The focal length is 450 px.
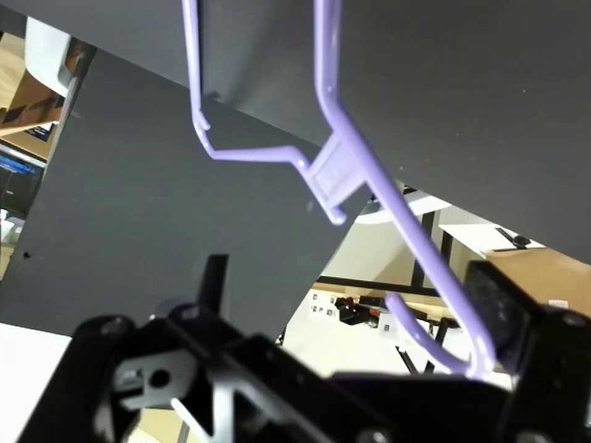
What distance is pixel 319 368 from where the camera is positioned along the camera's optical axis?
229.8cm

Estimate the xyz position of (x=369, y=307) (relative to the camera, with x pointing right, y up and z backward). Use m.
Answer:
(0.263, -0.308, -1.640)

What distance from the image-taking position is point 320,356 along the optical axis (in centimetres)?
231.8

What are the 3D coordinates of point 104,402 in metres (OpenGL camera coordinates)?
(-0.036, -0.034, -0.083)

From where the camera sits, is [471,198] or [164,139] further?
[164,139]

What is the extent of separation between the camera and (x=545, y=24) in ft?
0.645

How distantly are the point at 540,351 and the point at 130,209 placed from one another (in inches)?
22.23

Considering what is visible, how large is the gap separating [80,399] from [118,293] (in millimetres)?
598

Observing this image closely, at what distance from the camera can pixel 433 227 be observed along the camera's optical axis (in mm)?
1665

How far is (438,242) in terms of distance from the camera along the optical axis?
1.732 meters

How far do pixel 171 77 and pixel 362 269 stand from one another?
2.046 metres

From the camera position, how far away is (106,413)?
82mm

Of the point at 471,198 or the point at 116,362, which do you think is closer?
the point at 116,362

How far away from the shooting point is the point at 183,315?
11.2 centimetres

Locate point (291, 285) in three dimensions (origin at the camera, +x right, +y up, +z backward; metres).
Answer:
(-0.007, -0.106, -0.752)

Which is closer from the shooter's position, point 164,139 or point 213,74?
point 213,74

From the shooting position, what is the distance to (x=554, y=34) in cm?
20.1

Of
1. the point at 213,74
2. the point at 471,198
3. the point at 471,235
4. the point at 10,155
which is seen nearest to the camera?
the point at 213,74

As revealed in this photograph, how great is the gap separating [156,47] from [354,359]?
2089mm

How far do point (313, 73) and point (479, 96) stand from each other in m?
0.092

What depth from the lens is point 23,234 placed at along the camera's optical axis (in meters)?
0.558

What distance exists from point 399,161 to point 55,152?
1.369ft

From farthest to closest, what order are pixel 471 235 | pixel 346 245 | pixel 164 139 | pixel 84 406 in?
1. pixel 346 245
2. pixel 471 235
3. pixel 164 139
4. pixel 84 406
